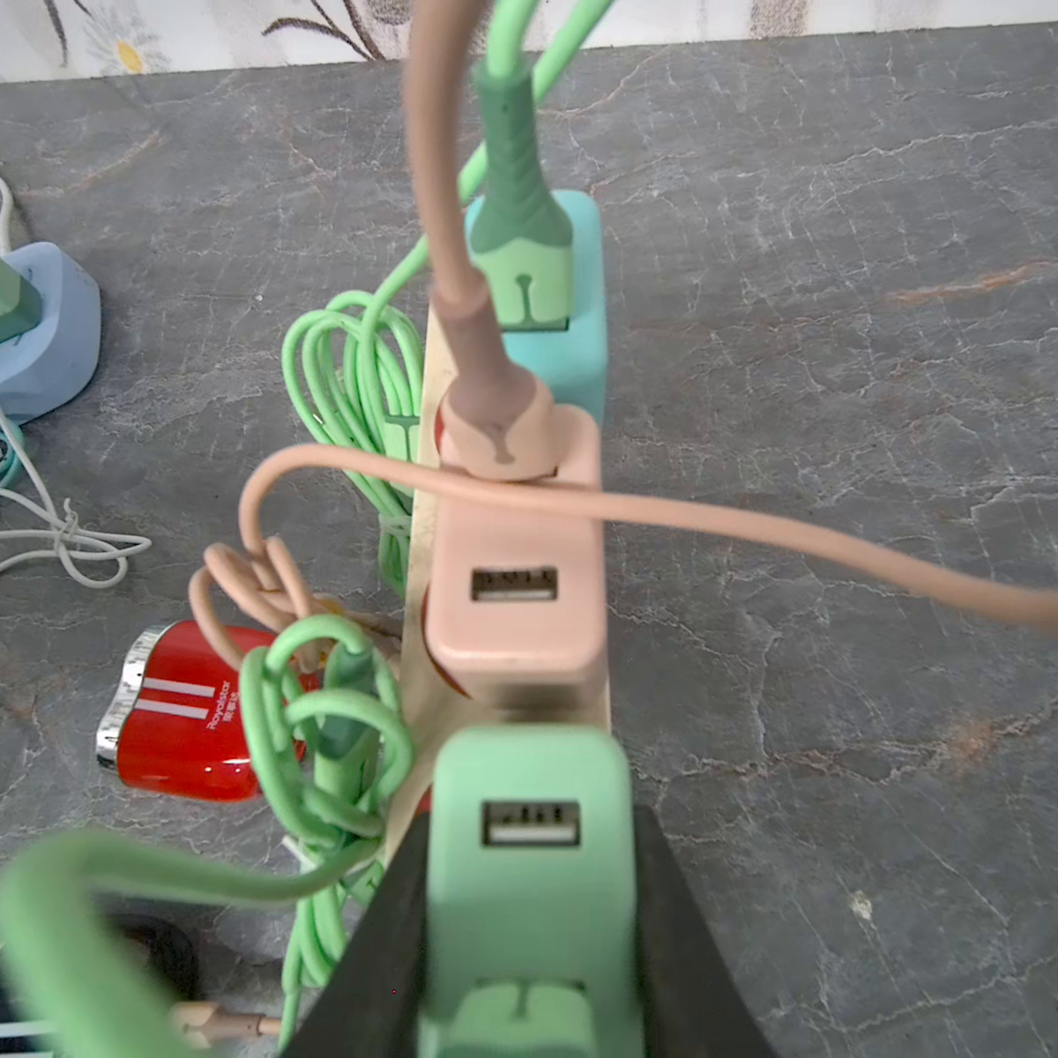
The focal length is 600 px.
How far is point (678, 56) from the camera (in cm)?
34.7
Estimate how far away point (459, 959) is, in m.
0.071
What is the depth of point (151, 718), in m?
0.196
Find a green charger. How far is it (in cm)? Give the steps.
Location: (530, 826)
Edges: (428, 890), (635, 890)
Span in the image = 635 - 428 = 207 px
Real span: about 2.5 cm
Distance from the camera = focal length * real span / span in the image = 600 * 2.5 / 207 = 7.2 cm
